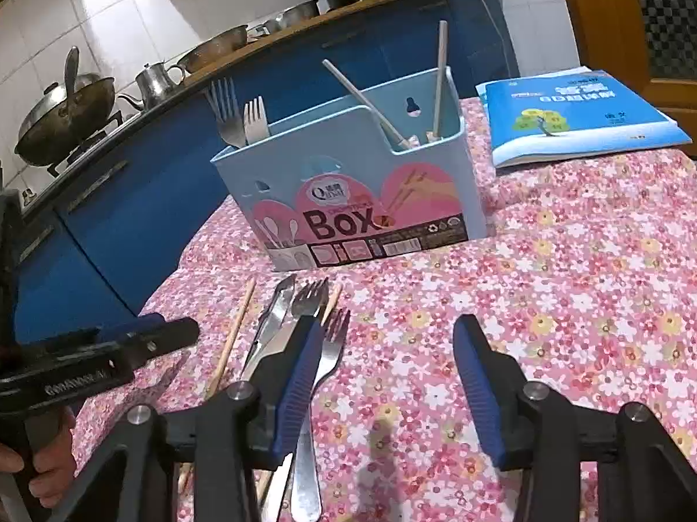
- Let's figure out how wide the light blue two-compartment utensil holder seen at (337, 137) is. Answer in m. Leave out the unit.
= 0.128
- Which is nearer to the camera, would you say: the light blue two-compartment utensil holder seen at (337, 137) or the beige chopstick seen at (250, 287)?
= light blue two-compartment utensil holder
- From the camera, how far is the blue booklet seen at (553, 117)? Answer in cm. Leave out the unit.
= 32.9
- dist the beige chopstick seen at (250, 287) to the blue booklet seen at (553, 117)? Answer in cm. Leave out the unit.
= 33.9
